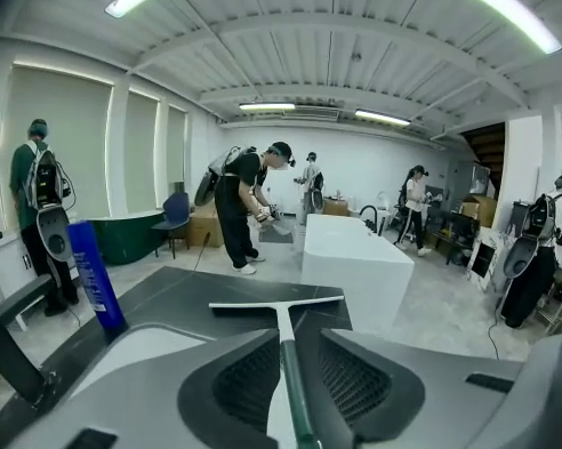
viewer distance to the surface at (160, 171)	3.07 m
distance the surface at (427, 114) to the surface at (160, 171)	5.48 m
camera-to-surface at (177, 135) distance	3.44 m
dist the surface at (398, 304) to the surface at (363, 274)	0.41 m
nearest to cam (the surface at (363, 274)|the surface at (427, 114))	The surface at (363, 274)
